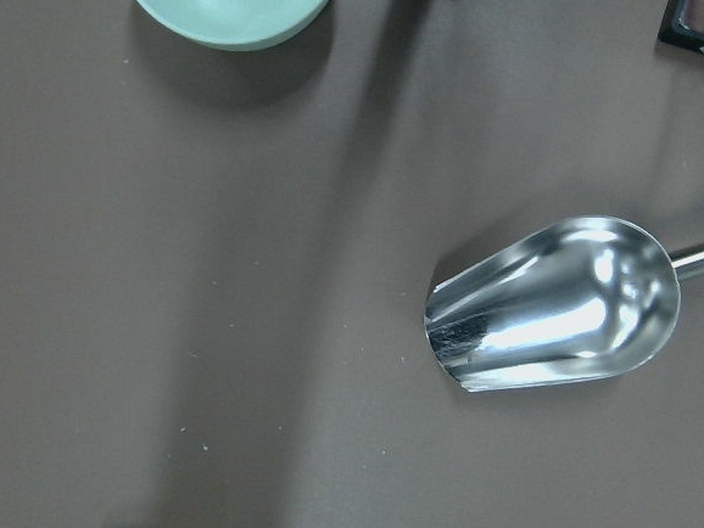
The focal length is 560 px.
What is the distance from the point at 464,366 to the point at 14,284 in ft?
0.994

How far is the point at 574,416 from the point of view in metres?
0.369

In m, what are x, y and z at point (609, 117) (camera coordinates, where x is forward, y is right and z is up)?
(0.367, 0.169, 0.097)

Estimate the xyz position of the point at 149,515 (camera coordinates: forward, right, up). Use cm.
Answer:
(37.8, -13.5, -16.8)

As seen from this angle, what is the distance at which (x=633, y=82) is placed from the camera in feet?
1.202

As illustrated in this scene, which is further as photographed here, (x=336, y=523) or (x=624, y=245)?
(x=336, y=523)

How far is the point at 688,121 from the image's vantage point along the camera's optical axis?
365mm

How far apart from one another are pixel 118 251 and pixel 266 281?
0.327ft

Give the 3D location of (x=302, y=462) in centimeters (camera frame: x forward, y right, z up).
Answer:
(37.5, -3.3, -13.3)

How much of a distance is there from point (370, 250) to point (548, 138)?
138mm

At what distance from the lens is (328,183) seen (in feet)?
1.224

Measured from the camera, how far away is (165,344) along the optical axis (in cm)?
37.7

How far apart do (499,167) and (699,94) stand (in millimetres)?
140

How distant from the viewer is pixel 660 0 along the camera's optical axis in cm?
36.6

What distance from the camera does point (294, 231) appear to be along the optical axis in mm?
374

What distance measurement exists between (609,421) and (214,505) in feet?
0.881

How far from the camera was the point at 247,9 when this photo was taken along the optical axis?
37.1 cm

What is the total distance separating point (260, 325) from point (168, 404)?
0.081 metres

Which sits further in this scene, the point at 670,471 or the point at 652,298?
the point at 670,471

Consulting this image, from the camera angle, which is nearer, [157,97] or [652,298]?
[652,298]

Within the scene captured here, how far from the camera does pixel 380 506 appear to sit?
1.226 feet
